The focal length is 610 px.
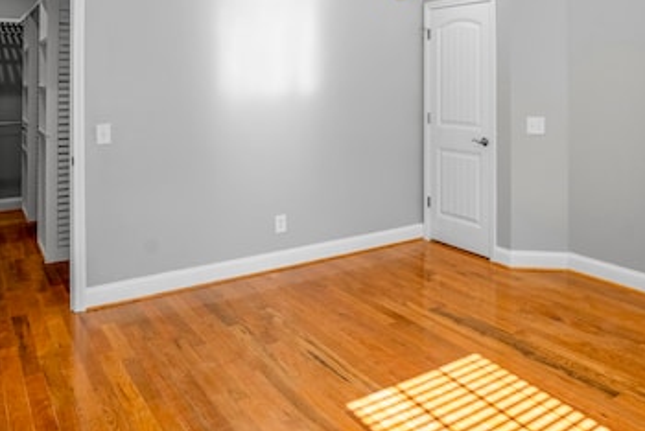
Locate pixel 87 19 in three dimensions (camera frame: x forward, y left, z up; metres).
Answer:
(3.97, 1.43, 1.23)

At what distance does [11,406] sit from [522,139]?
3.46 m

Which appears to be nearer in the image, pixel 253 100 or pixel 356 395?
pixel 356 395

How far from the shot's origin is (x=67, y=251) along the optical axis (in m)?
5.40

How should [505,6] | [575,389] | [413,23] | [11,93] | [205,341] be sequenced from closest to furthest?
[575,389] → [205,341] → [505,6] → [413,23] → [11,93]

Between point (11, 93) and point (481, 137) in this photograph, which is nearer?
point (481, 137)

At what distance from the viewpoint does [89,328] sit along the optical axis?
3.92m

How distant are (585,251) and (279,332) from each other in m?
2.29

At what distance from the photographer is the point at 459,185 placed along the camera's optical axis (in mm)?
5060

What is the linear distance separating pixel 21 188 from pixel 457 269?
541 centimetres

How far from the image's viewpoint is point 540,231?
449 centimetres

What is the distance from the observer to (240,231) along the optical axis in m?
4.69

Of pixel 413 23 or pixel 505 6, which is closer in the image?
pixel 505 6

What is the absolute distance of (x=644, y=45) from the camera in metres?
3.67

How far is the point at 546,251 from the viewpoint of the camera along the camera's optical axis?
14.7ft

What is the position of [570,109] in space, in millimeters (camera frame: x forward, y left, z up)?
(4250, -1837, 780)

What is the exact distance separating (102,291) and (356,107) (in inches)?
89.7

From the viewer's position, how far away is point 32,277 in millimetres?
5019

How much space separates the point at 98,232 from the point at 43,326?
2.01 feet

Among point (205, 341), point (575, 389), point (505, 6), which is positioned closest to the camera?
point (575, 389)

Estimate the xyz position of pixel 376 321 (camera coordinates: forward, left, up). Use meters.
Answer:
(3.74, -0.34, -0.63)

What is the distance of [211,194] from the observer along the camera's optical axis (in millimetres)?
4537

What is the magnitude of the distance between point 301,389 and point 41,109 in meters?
4.04
